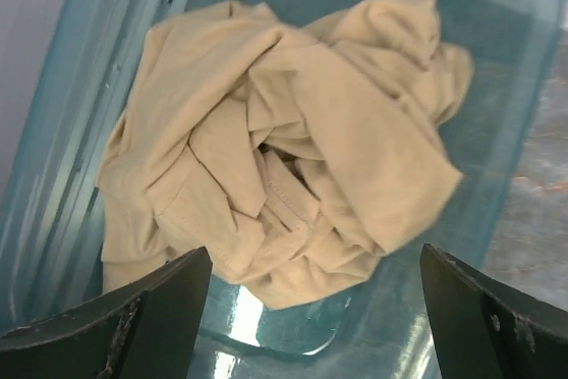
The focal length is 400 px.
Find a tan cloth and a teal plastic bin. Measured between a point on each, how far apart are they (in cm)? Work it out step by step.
Tan cloth: at (273, 145), depth ≈ 23.8 cm
Teal plastic bin: at (331, 372), depth ≈ 29.5 cm
Offset across the image ≈ 16.4 cm
Depth offset = 29.5 - 23.8 = 5.7 cm
Straight-line distance = √(offset across the image² + depth offset²) = √(16.4² + 5.7²) = 17.4 cm
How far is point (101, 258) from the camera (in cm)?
26.8
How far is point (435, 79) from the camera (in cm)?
22.5
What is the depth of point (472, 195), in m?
0.290
